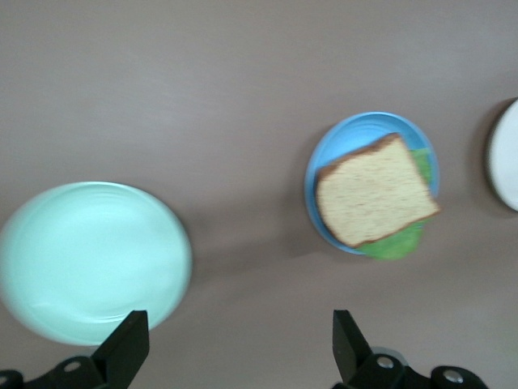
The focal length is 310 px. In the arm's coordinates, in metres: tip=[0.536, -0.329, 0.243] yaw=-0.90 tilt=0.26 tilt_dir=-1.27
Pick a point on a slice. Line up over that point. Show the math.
Slice: pixel (373, 192)
Going straight down, the gripper lands at: (205, 212)
Offset right in the image ~ 0.228 m
Offset up in the image ~ 0.017 m
Image right, in the arm's axes = (cos(yaw), sin(yaw)) = (cos(-0.90), sin(-0.90)) = (0.622, -0.783)
Image up, in the arm's axes = (-sin(yaw), cos(yaw)) = (0.783, 0.622)
Move = offset right * image right + offset up * image up = 0.228 * (0.622, -0.783) + 0.017 * (0.783, 0.622) = (0.155, -0.168) m
Target = tip + move = (0.536, -0.329) + (0.155, -0.168) = (0.691, -0.497) m
Length of the move = sqrt(0.155**2 + (-0.168)**2) = 0.229 m
Lined up to begin with (within 0.02 m)? 0.229 >= 0.02, so no
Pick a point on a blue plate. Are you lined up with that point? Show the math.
Blue plate: pixel (360, 130)
Going straight down, the gripper lands at: (205, 212)
Offset right in the image ~ 0.217 m
Offset up in the image ~ 0.103 m
Image right, in the arm's axes = (cos(yaw), sin(yaw)) = (cos(-0.90), sin(-0.90)) = (0.622, -0.783)
Image up, in the arm's axes = (-sin(yaw), cos(yaw)) = (0.783, 0.622)
Move = offset right * image right + offset up * image up = 0.217 * (0.622, -0.783) + 0.103 * (0.783, 0.622) = (0.216, -0.106) m
Target = tip + move = (0.536, -0.329) + (0.216, -0.106) = (0.752, -0.435) m
Length of the move = sqrt(0.216**2 + (-0.106)**2) = 0.241 m
Lined up (within 0.02 m)? 0.241 >= 0.02, so no
